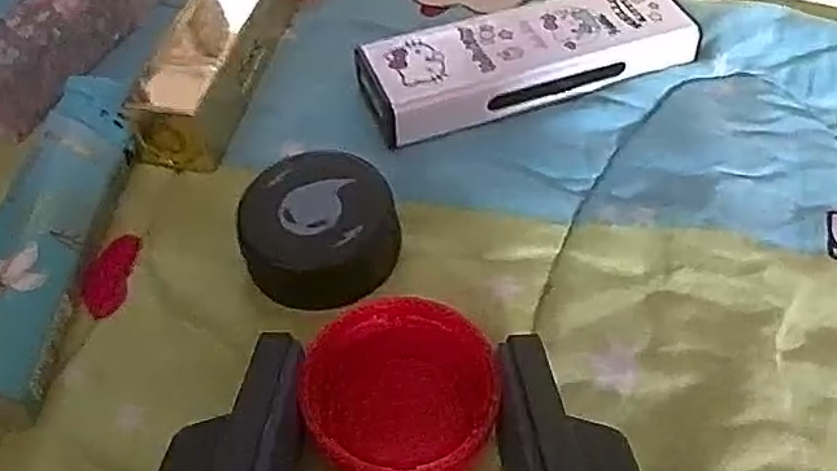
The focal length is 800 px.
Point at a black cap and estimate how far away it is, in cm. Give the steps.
Position in the image: (321, 230)
Edges: (240, 253), (395, 207)
Apparent size = sqrt((395 - 240)**2 + (253 - 207)**2) = 162 px
Physical size ~ 2.9 cm
Distance = focal length * physical size / apparent size = 800 * 2.9 / 162 = 14.3 cm
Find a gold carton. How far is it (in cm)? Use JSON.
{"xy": [213, 68], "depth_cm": 16.7}
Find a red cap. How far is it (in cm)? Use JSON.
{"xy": [399, 408], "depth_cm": 11.9}
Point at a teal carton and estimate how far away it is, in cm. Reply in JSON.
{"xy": [44, 262], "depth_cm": 14.0}
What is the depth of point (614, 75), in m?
0.178
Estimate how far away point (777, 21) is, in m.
0.188
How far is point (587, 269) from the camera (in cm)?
14.5
